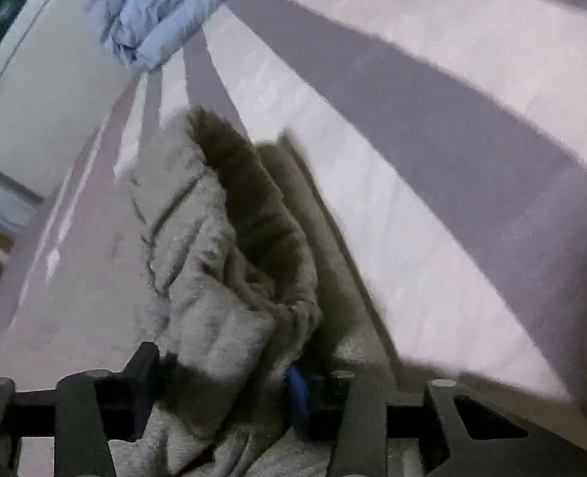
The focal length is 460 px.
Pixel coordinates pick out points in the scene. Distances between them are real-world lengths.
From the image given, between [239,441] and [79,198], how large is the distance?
2.319 feet

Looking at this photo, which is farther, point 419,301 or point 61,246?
point 61,246

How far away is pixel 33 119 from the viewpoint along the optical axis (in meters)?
1.499

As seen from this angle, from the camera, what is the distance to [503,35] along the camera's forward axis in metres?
0.164

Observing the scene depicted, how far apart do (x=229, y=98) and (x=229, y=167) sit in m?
0.209

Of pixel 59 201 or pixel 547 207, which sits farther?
pixel 59 201

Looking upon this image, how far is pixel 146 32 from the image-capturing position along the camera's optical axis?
71.5cm

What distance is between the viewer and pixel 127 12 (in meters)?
0.691

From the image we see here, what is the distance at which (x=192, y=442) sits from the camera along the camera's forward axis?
115 mm

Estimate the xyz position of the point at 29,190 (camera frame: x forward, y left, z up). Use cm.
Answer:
(162.7, 106.4, 20.4)

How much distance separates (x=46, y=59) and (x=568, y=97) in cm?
172.8

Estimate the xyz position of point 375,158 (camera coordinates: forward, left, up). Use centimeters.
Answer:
(19.0, -3.5, 3.4)

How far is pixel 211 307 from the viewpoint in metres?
0.117

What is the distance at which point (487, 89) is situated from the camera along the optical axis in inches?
6.25

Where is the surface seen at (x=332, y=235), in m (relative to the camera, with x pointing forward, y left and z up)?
(0.182, -0.016, 0.001)

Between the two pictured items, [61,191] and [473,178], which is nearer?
[473,178]

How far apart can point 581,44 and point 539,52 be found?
0.060 feet

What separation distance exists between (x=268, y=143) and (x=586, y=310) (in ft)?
0.666

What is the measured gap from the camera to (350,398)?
8.8 centimetres

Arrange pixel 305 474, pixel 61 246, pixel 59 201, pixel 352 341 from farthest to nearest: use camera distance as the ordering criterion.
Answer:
pixel 59 201 → pixel 61 246 → pixel 352 341 → pixel 305 474

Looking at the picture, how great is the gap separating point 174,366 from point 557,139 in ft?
0.444

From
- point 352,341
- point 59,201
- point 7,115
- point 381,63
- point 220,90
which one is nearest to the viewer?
point 352,341

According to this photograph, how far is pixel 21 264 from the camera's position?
0.952 m
